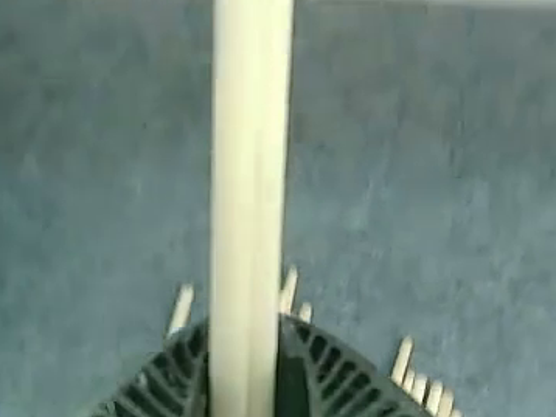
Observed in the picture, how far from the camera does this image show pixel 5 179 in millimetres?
355

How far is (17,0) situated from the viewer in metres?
0.40

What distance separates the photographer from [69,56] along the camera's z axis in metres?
0.39

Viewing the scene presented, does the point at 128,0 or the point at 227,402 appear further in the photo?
the point at 128,0

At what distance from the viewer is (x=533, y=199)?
35.8 cm

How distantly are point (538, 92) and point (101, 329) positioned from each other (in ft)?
0.86

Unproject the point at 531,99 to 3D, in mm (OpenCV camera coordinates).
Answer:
(141, -60, 383)

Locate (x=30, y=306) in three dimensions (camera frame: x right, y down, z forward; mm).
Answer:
(-114, 45, 329)

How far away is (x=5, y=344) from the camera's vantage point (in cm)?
32.1

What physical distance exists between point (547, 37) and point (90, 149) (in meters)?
0.26

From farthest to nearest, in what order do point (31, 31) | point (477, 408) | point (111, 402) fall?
1. point (31, 31)
2. point (477, 408)
3. point (111, 402)

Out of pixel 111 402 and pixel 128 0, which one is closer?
pixel 111 402

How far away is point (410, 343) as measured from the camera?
323mm

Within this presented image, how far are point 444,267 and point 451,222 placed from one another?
0.03m

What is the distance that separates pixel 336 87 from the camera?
38.2 cm

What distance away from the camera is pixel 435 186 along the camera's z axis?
359 mm

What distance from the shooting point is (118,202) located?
0.35 metres

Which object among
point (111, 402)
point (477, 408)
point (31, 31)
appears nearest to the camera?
point (111, 402)

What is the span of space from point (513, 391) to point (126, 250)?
0.19 m

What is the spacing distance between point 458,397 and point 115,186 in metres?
0.19

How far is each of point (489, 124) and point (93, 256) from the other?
217 millimetres

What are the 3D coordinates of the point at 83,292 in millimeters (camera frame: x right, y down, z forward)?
(-91, 39, 332)

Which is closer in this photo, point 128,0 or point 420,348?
point 420,348
